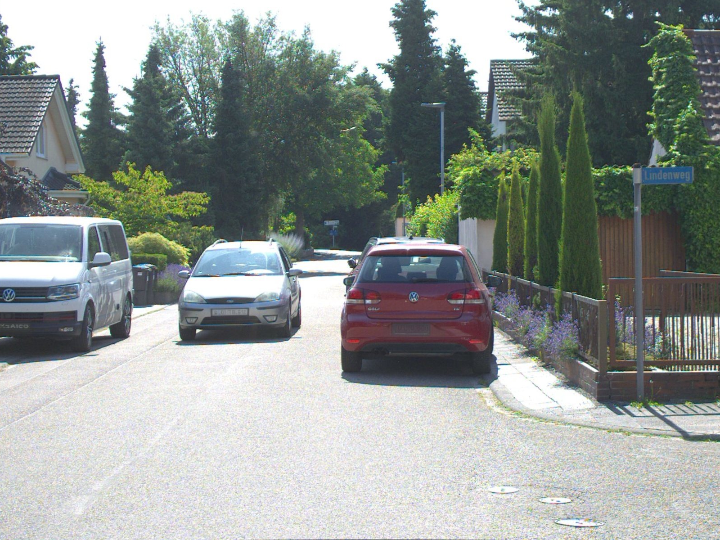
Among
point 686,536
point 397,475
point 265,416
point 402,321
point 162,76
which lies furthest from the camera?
point 162,76

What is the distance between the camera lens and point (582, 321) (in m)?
16.4

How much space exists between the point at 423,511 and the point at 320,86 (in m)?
59.8

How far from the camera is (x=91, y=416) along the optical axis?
13.7m

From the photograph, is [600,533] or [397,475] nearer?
[600,533]

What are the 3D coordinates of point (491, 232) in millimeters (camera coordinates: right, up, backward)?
(2494, 715, -29337)

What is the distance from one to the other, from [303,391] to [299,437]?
357 centimetres

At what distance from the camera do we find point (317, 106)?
217ft

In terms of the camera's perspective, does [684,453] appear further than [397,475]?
Yes

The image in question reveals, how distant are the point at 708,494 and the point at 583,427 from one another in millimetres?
3763

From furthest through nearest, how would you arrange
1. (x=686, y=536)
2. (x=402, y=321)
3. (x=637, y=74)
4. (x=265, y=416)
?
(x=637, y=74) → (x=402, y=321) → (x=265, y=416) → (x=686, y=536)

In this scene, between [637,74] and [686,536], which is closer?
[686,536]

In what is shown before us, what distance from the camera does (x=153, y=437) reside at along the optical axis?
1212cm

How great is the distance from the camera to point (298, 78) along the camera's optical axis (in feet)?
213

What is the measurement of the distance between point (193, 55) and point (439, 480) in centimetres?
5772

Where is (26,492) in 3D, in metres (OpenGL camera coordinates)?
(-2.07, -1.38, -9.59)

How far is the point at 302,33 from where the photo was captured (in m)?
66.8

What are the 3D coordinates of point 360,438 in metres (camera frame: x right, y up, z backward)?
(0.01, -1.31, -12.12)

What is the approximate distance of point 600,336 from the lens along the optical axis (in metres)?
15.1

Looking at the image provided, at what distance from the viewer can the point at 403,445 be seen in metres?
11.6

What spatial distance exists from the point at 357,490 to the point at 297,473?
0.75 meters

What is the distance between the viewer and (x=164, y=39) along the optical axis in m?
62.1

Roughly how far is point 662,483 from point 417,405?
4.91 m
